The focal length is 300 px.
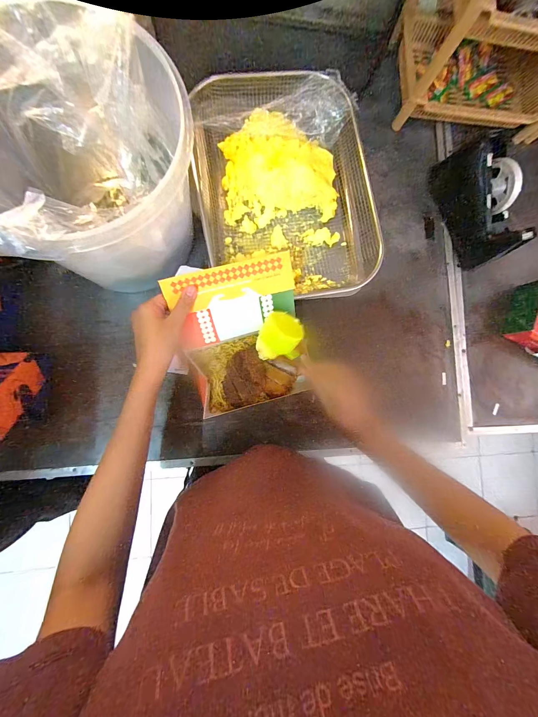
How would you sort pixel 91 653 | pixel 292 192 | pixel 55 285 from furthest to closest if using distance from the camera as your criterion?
pixel 292 192 > pixel 55 285 > pixel 91 653

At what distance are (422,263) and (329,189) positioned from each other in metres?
0.21

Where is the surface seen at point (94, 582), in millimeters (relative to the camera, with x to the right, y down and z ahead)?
(-158, 202, 270)

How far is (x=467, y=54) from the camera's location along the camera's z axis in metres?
0.57

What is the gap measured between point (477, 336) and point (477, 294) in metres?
0.08

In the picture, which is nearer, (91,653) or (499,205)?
(91,653)

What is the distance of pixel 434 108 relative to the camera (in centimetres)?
52.6

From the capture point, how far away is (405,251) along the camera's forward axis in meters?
0.54

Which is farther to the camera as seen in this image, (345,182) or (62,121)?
(345,182)

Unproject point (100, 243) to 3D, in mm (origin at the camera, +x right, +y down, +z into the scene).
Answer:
(-164, -111, 290)

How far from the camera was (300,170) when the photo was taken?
50.0 centimetres

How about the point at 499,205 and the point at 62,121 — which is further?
the point at 499,205

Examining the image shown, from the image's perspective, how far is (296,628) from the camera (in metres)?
0.17

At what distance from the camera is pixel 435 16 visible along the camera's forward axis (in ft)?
1.78

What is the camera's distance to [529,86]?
553 millimetres

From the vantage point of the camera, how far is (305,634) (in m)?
0.17

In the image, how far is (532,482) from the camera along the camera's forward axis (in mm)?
1486

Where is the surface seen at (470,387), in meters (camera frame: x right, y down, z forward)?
(0.370, 0.053, 0.549)

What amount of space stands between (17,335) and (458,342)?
724mm

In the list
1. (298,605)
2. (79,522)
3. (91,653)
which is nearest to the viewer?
(298,605)

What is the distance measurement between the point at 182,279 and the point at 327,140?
36.8 cm

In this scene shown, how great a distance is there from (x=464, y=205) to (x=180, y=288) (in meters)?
0.52

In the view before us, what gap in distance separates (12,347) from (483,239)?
778 mm
